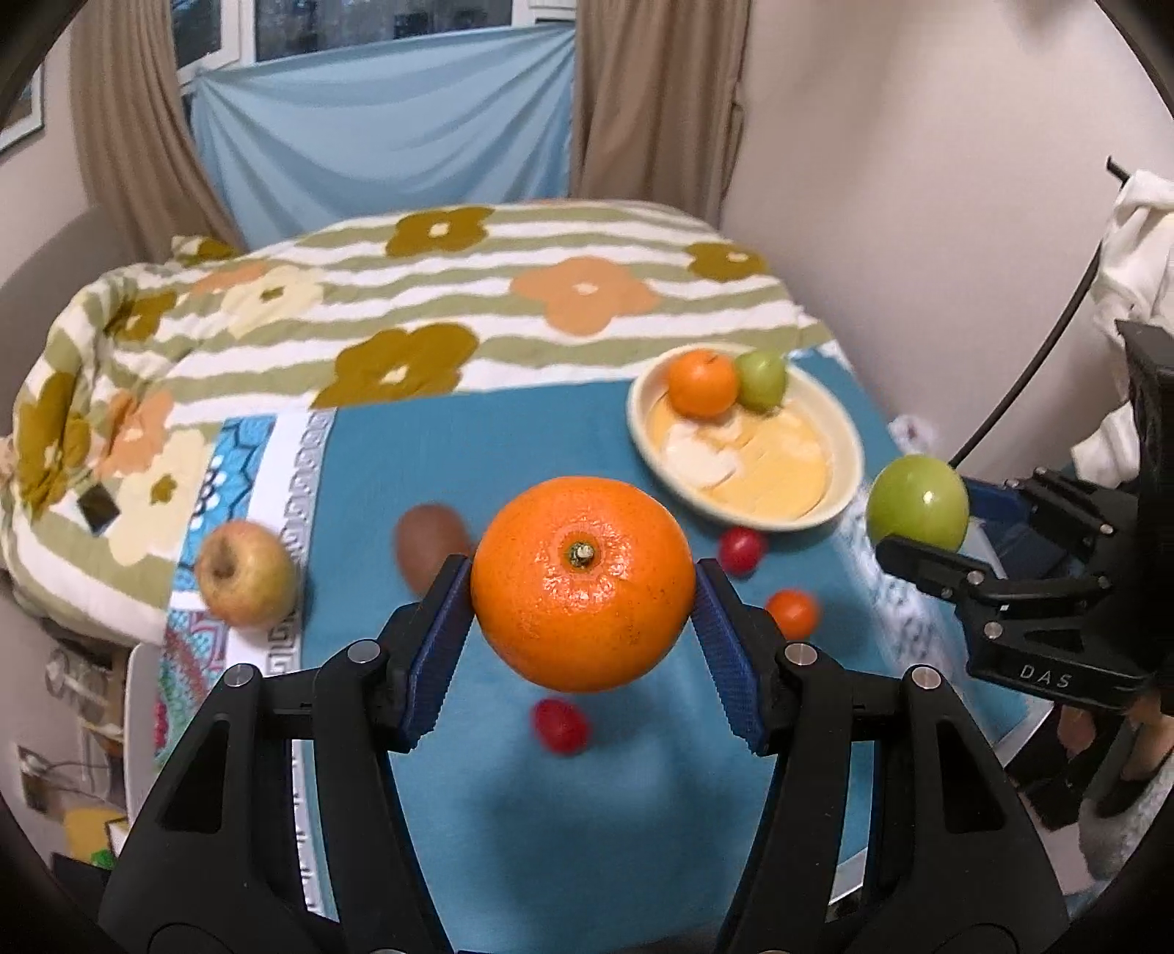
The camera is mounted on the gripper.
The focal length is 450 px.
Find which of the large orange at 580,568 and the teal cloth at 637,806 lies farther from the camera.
the teal cloth
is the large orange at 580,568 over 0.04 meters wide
yep
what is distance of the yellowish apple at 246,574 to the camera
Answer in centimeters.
approximately 19.9 centimeters
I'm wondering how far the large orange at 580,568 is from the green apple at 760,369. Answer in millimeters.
approximately 323 millimeters
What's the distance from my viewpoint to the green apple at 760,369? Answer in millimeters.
approximately 364 millimeters
